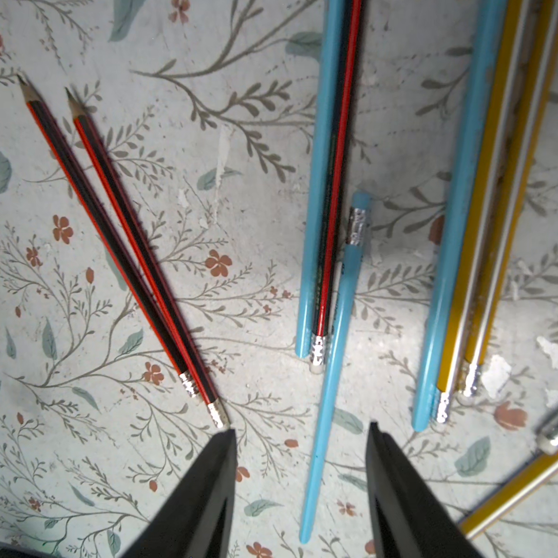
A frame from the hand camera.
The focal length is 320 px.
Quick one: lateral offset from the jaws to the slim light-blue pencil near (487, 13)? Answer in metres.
Best guess: 0.055 m to the right.
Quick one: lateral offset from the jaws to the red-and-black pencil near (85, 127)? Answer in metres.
Best guess: 0.108 m to the left.
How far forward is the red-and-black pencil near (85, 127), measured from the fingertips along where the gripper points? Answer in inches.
Estimated 4.1 in.
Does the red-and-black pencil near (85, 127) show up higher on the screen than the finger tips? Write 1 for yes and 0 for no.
1.
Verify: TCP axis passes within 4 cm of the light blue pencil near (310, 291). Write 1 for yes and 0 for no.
1
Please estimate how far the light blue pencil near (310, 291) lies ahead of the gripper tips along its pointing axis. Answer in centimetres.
It's 5.9 cm.
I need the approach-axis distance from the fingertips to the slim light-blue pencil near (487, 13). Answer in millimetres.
Approx. 58 mm.
